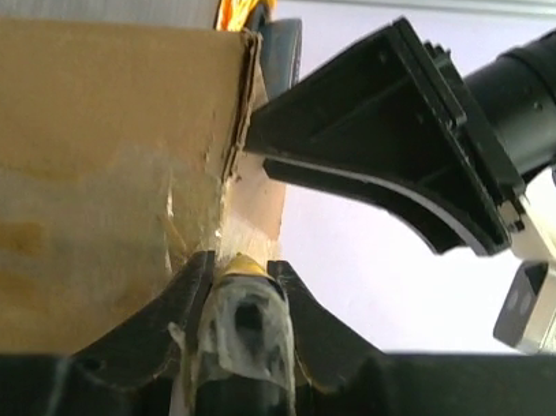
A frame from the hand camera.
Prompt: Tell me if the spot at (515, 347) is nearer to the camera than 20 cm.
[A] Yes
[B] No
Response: B

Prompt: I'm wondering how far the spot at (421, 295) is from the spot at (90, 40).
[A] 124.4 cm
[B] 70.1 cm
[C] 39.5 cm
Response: B

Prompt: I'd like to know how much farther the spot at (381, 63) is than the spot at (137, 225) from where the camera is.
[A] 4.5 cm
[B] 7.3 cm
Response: A

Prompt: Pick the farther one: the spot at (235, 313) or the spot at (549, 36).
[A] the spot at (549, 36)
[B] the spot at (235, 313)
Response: A

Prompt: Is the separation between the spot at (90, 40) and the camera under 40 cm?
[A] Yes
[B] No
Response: A

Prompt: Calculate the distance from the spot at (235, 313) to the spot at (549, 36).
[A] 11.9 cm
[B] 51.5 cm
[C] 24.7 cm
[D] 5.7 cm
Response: C

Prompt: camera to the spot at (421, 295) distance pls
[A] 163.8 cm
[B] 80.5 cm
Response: B

